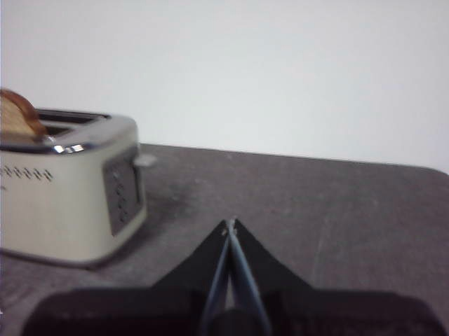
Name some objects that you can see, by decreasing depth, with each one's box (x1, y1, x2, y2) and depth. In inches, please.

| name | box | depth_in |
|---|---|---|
| brown bread slice | [0, 89, 47, 138] | 15.6 |
| cream toaster | [0, 109, 154, 265] | 14.5 |

